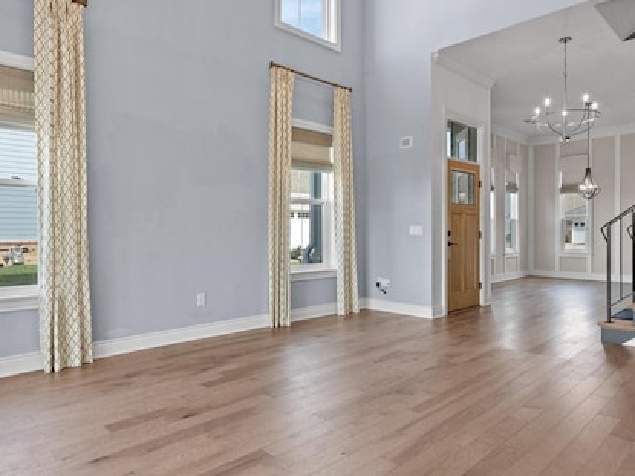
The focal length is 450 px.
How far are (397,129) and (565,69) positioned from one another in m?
2.77

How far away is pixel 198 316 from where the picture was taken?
4.91 m

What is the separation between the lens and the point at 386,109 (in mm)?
6204

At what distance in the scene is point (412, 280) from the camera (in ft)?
19.5

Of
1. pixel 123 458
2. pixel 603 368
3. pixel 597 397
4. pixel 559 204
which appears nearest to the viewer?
pixel 123 458

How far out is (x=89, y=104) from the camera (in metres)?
4.22

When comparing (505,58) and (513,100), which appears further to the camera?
(513,100)

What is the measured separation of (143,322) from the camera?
4.56 metres

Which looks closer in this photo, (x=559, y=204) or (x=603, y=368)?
(x=603, y=368)

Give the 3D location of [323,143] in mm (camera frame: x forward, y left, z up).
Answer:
(6040, -104, 1276)

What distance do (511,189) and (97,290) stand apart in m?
9.10

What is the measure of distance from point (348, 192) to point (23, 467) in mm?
4482

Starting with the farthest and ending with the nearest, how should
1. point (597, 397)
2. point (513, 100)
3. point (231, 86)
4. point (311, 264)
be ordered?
point (513, 100) > point (311, 264) > point (231, 86) > point (597, 397)

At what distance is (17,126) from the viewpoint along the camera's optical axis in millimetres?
3994

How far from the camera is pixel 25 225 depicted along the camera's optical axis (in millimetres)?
4116

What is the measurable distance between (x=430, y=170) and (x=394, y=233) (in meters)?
1.00

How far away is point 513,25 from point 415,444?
173 inches

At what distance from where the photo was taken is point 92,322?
4.25 m

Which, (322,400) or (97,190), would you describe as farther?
(97,190)

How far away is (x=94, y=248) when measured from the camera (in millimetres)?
4249

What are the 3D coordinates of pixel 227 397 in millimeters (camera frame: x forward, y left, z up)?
(3202, 606, -1093)

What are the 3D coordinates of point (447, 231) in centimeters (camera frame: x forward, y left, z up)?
(596, -178, 9)

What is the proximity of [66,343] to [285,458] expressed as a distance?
261 centimetres
